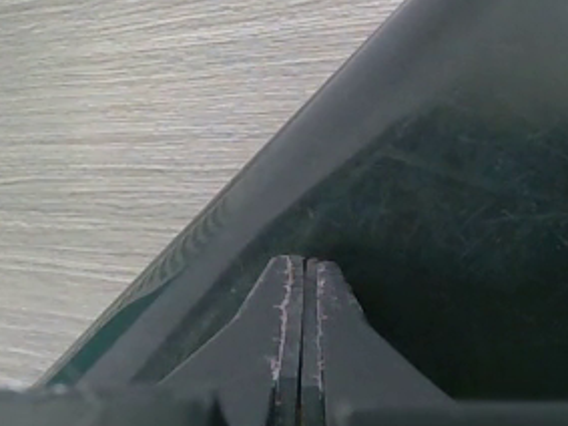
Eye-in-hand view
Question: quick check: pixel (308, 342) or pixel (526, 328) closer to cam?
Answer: pixel (308, 342)

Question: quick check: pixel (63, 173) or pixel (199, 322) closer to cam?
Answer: pixel (199, 322)

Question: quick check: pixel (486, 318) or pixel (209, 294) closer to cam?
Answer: pixel (486, 318)

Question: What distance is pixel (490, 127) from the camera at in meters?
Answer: 0.148 m

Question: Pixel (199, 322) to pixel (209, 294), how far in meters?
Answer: 0.007 m

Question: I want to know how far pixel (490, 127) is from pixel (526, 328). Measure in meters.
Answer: 0.038 m

